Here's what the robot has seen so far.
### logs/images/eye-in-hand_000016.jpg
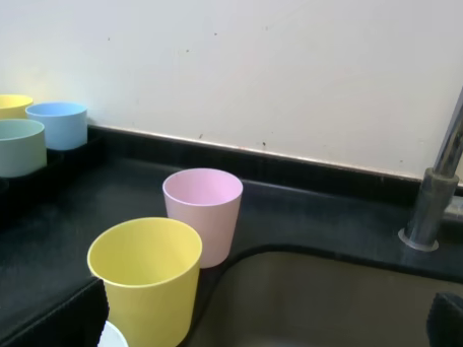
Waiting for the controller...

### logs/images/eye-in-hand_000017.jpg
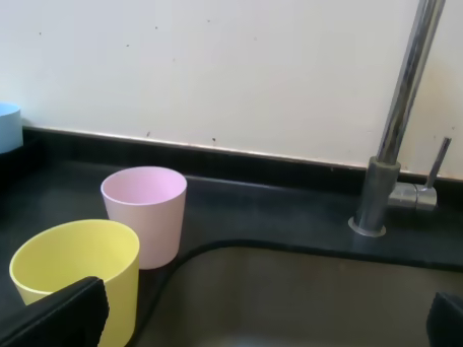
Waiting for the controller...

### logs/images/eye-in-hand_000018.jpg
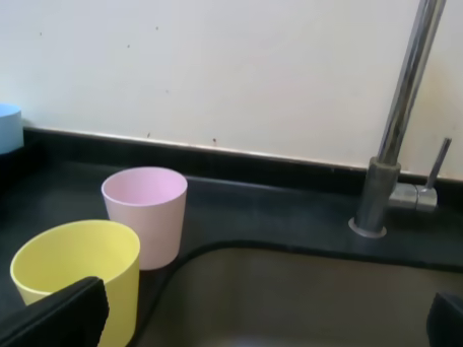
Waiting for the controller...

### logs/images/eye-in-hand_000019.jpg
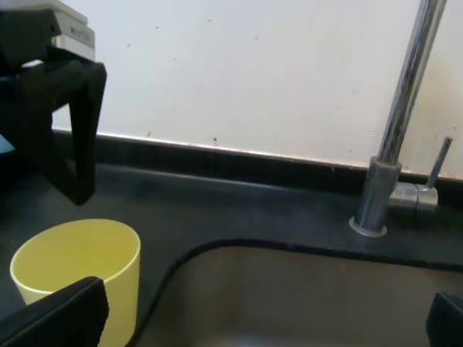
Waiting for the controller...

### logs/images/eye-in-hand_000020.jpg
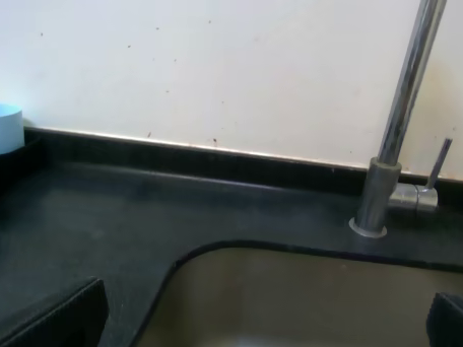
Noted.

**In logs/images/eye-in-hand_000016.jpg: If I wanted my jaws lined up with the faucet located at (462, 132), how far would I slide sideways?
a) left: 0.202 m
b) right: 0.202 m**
b)

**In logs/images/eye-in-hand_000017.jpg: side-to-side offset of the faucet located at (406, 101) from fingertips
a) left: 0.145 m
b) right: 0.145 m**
b)

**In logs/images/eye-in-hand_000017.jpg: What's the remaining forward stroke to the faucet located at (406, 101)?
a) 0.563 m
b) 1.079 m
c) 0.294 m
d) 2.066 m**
c)

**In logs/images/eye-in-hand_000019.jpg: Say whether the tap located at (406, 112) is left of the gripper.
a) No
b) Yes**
a)

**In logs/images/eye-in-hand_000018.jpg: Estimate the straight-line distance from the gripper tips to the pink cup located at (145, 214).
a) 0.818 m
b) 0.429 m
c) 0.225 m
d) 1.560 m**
c)

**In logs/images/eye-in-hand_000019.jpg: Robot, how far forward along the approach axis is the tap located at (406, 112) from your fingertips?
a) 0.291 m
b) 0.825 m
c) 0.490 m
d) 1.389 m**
a)

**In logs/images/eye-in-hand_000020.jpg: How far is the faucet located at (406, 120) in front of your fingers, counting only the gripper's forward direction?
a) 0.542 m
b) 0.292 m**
b)

